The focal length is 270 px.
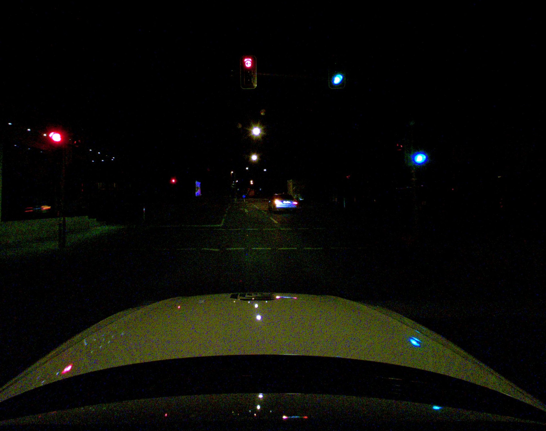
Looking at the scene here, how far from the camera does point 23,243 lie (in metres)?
7.47

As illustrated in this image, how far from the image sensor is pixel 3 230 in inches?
269

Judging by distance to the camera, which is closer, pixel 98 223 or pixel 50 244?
pixel 50 244

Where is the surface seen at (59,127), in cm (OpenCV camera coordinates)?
(-718, -289, 836)

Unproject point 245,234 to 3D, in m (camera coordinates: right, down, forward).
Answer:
(-0.99, 0.68, 9.81)

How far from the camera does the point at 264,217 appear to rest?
16.7m

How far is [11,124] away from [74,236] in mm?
4064

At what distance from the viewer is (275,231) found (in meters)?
10.7

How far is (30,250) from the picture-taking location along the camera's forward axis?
6.59m

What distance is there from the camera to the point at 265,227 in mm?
11920

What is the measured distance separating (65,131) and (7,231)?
12.1ft

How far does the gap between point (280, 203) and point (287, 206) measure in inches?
21.9

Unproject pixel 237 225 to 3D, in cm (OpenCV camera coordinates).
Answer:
(-166, 44, 1280)

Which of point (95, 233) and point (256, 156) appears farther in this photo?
point (256, 156)

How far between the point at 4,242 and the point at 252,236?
7.07m

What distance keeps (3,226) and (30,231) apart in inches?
36.5

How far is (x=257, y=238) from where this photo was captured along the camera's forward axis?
920cm

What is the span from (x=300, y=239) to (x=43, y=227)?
27.1 ft

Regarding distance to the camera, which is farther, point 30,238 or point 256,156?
point 256,156

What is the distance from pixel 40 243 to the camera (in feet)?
24.6

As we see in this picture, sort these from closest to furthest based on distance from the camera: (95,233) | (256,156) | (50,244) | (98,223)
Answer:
(50,244) → (95,233) → (98,223) → (256,156)

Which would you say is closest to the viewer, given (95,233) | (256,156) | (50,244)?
(50,244)

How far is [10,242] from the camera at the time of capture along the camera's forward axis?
706cm
